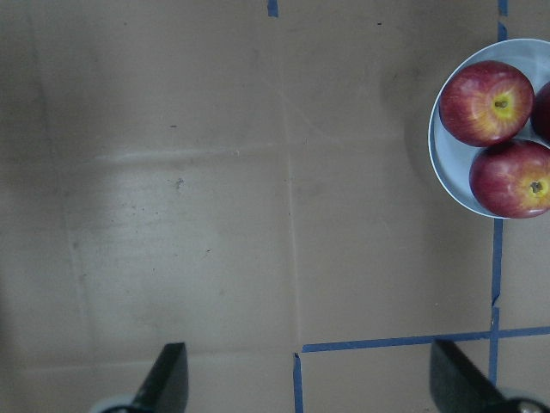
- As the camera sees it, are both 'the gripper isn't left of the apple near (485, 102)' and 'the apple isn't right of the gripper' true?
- no
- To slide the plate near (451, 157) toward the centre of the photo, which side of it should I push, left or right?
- right
